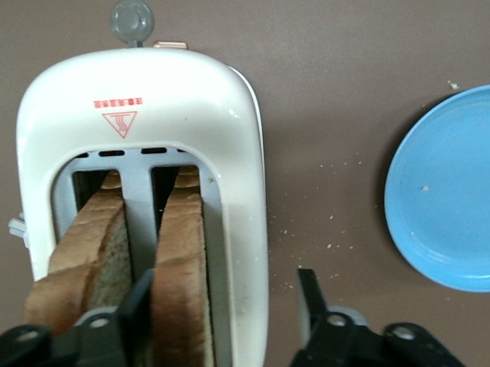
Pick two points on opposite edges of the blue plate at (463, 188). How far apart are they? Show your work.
Physical span ≈ 19.1 cm
Edge pixels: (463, 92), (463, 289)
Apparent span = 289 − 92 = 197 px
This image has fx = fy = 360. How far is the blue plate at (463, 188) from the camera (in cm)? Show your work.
Distance = focal length × physical span / apparent span = 360 × 19.1 / 197 = 34.9 cm
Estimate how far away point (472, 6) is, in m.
0.321
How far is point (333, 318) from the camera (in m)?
0.113
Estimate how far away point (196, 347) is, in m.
0.127
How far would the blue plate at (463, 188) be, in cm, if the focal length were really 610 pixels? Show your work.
Distance = focal length × physical span / apparent span = 610 × 19.1 / 197 = 59.1 cm
